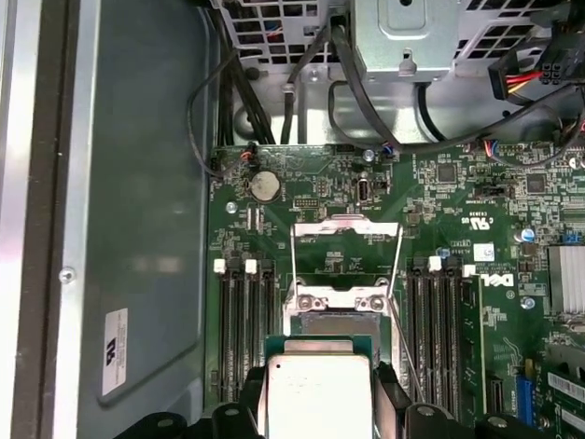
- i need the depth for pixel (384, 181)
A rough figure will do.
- Roughly 25 centimeters
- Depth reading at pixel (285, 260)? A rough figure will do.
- Roughly 25 centimeters
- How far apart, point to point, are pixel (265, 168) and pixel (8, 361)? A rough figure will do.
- Roughly 18 centimeters
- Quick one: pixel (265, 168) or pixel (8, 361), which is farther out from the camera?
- Pixel (265, 168)
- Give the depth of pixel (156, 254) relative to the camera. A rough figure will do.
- Roughly 18 centimeters
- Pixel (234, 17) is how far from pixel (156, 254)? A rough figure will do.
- Roughly 15 centimeters
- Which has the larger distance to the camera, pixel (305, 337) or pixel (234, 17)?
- Pixel (234, 17)
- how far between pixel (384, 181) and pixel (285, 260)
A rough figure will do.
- Roughly 9 centimeters
